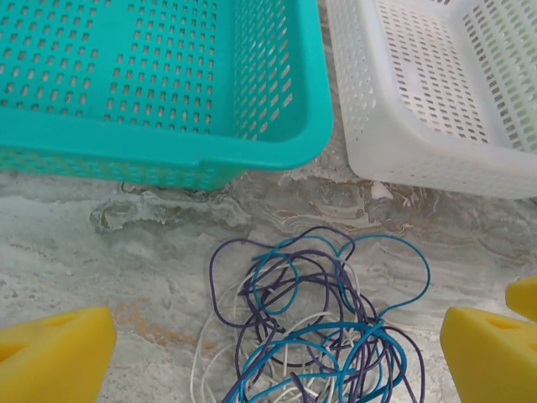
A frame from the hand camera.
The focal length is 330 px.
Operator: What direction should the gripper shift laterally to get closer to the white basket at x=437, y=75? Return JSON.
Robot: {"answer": "right"}
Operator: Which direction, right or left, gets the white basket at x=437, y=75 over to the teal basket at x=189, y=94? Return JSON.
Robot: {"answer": "left"}
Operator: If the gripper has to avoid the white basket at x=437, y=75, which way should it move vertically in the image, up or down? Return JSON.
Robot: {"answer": "down"}
